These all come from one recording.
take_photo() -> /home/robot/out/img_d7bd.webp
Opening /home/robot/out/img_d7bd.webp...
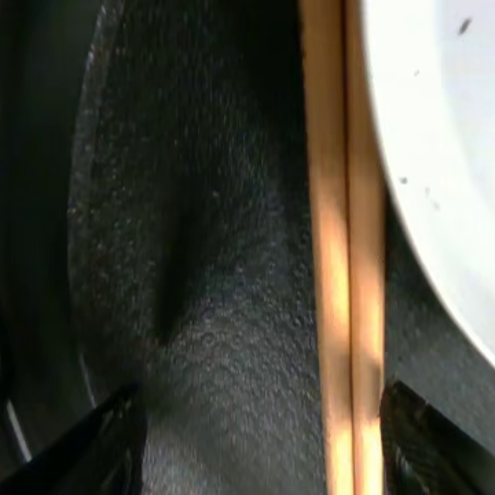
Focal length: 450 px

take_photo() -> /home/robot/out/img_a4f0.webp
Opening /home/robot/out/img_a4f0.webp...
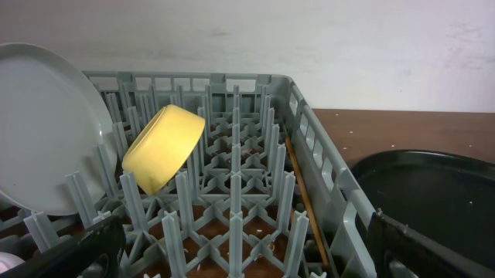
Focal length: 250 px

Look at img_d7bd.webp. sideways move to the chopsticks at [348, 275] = right by 2 cm
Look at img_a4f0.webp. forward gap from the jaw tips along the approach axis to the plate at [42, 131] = 19 cm
